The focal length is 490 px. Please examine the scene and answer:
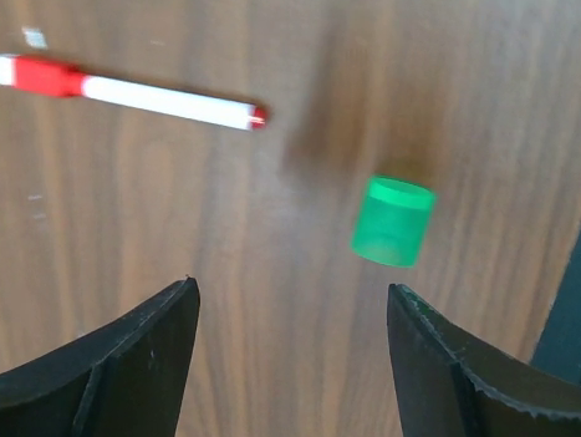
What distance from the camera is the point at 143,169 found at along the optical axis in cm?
21.5

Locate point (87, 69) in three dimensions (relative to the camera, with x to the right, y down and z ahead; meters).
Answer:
(-0.083, -0.061, 0.201)

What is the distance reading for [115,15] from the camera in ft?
0.623

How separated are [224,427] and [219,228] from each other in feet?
0.401

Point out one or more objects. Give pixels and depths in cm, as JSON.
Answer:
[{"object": "green cap", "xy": [392, 220], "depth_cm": 18.0}]

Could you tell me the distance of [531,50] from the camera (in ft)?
0.524

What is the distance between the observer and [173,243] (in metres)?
0.227

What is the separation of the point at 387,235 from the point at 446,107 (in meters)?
0.052

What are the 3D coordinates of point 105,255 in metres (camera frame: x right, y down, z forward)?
(-0.090, 0.018, 0.240)

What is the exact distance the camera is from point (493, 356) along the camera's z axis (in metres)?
0.088

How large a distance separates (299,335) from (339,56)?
12.9cm

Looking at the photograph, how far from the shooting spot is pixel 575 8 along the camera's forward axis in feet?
0.498

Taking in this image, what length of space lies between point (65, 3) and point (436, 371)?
191 mm

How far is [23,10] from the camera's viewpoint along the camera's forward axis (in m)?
0.198

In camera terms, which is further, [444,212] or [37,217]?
[37,217]

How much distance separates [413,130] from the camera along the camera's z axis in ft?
0.592

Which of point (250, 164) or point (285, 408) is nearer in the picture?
point (250, 164)

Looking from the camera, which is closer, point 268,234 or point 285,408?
point 268,234
